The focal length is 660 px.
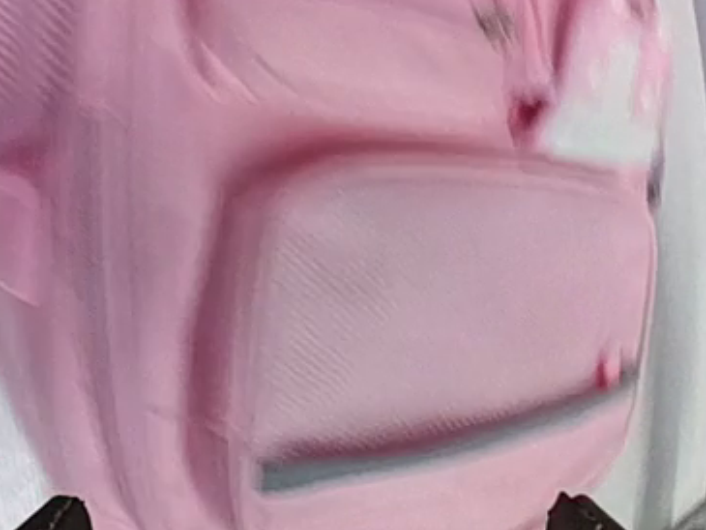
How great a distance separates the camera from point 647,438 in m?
0.558

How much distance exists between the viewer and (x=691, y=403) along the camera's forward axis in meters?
0.621

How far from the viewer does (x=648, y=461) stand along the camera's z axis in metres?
0.562

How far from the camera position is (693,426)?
2.055 feet

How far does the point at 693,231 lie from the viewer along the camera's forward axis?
0.619 metres

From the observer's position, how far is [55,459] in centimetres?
24.7

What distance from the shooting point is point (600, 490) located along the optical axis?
508mm

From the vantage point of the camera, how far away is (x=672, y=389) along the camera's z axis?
58.7 centimetres

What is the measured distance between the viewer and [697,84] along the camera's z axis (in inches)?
25.45
